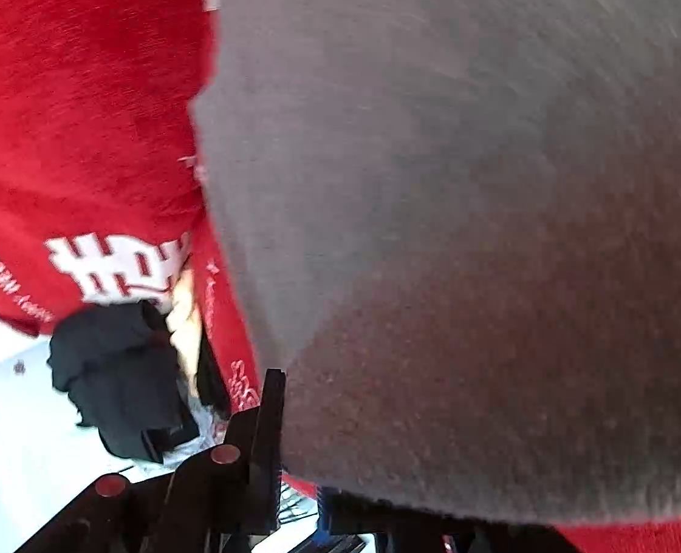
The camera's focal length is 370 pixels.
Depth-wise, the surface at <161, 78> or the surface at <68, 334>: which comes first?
The surface at <161, 78>.
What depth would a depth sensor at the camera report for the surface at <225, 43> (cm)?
18.1 cm.
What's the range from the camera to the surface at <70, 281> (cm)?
57.4 cm.
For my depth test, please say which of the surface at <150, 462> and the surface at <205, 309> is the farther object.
The surface at <150, 462>.
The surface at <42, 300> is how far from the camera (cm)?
61.4 cm.
